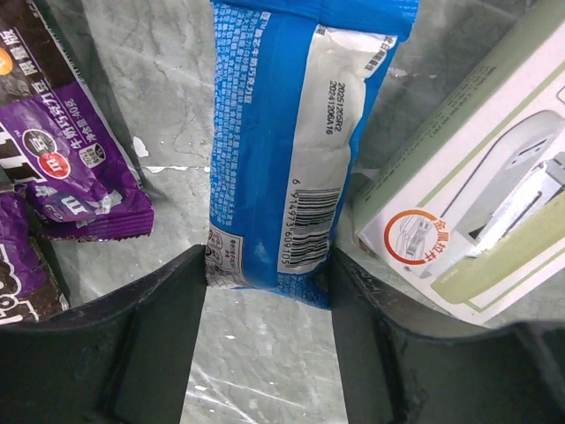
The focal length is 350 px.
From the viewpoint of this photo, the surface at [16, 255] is 0.143 meters away.
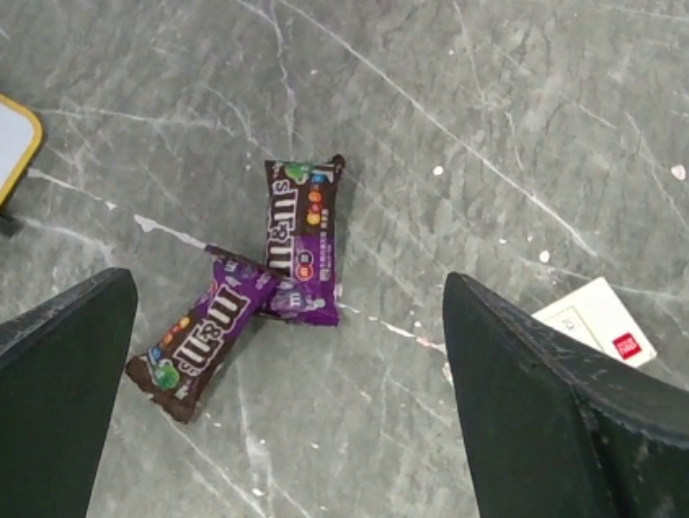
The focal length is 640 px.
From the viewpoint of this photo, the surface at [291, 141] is 0.491 meters away.
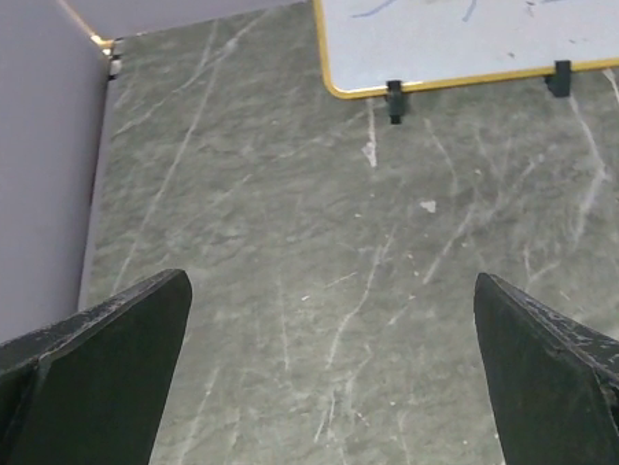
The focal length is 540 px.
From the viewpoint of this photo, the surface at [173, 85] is 0.590 meters away.
